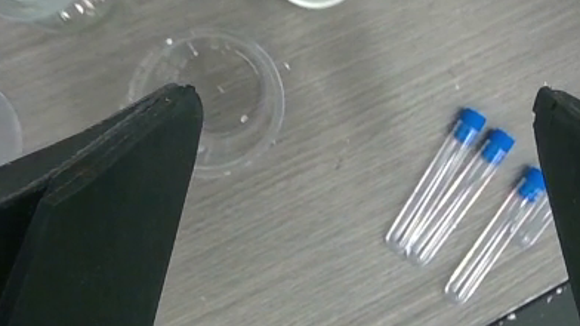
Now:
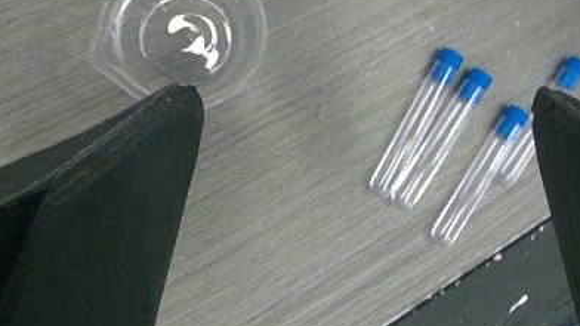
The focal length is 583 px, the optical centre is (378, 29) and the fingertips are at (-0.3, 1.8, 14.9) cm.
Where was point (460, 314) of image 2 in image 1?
out of view
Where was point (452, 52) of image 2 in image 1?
[474, 113]
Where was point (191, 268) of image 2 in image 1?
[212, 308]
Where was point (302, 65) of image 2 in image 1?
[326, 120]
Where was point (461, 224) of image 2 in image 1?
[476, 282]
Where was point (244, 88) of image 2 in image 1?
[269, 140]
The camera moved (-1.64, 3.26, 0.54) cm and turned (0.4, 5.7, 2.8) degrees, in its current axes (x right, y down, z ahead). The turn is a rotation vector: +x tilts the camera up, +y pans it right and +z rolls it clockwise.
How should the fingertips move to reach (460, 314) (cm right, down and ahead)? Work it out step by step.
In image 1: out of view, so can't triangulate
Depth ≈ 30.8 cm
Right of the camera ≈ 4.4 cm
Down from the camera ≈ 15.2 cm
From the fingertips = (right, down, depth) - fingertips = (4.4, 15.2, 30.8) - (-0.3, 1.8, 14.9) = (4.7, 13.4, 15.9) cm
Between the fingers? no
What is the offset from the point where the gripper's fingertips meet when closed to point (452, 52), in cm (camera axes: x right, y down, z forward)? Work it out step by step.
In image 1: (474, 113)
Lens distortion: small
Corrected for the turn = (474, 113) rotated by (-0.4, -5.7, -2.8) degrees = (419, 113)
Shift in y = 113 - 52 = 61 px
Pixels from centre = 113 - 29 = 84 px
Depth = (focal length × move down - pixels from centre × move ahead) / shift = (583 × 3.26 - 84 × 0.54) / 61 = (1900.58 - 45.36) / 61 = 1855.22 / 61 = 30.4 cm
Right of the camera = (x - centre x) × depth / focal length = (452 - 378) × 30.4 / 583 = 3.9 cm
Down from the camera = (y - centre y) × depth / focal length = (52 - 29) × 30.4 / 583 = 1.2 cm
From the fingertips = (right, down, depth) - fingertips = (3.9, 1.2, 30.4) - (-0.3, 1.8, 14.9) = (4.2, -0.6, 15.5) cm
Between the fingers? no
